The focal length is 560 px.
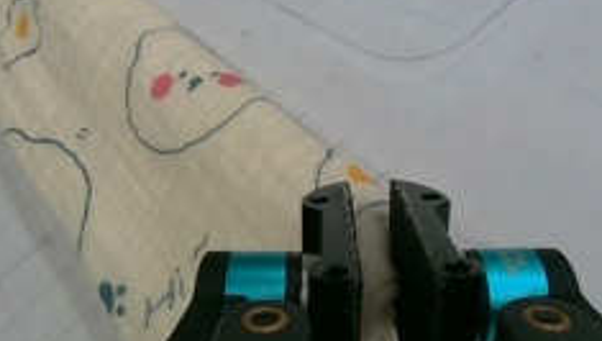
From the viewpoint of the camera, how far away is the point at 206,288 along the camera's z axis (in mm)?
79

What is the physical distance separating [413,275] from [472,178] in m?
0.083

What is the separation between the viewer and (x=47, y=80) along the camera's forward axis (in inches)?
8.35

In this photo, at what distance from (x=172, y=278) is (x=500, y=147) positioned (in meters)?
0.100

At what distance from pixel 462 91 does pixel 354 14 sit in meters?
0.057

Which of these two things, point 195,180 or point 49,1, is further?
point 49,1

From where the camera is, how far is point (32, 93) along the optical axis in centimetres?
21.5

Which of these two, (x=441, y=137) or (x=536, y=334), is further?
(x=441, y=137)

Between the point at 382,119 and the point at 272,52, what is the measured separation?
0.189ft

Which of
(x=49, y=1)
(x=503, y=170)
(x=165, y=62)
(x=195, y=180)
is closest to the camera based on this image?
(x=195, y=180)

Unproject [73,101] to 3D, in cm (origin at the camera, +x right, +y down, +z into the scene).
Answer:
(-8.0, -2.4, 19.9)

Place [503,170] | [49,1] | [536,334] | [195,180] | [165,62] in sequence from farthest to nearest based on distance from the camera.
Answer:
1. [49,1]
2. [165,62]
3. [503,170]
4. [195,180]
5. [536,334]

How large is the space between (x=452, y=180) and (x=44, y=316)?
0.137m

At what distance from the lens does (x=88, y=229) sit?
0.177m

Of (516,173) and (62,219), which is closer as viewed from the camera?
(516,173)

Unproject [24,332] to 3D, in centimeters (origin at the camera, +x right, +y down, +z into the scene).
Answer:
(-9.1, 5.3, 18.0)

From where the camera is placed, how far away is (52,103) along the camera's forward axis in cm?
20.6

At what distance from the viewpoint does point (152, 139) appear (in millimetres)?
165

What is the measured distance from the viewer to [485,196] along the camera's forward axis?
0.511 ft

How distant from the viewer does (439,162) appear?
166 millimetres

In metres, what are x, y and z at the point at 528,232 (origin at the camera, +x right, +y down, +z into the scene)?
(0.061, 0.016, 0.146)

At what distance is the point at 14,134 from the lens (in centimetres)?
21.5

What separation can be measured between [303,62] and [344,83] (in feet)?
0.068
